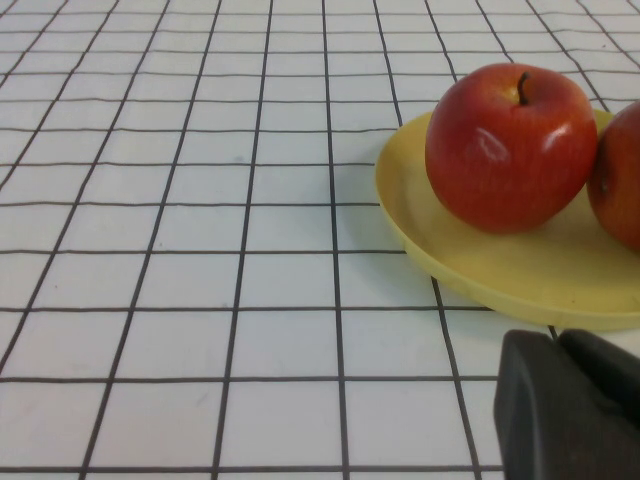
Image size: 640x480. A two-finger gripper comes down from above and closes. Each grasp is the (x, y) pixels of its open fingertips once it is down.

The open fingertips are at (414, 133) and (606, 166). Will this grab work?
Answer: Yes

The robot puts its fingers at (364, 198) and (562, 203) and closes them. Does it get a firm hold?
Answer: No

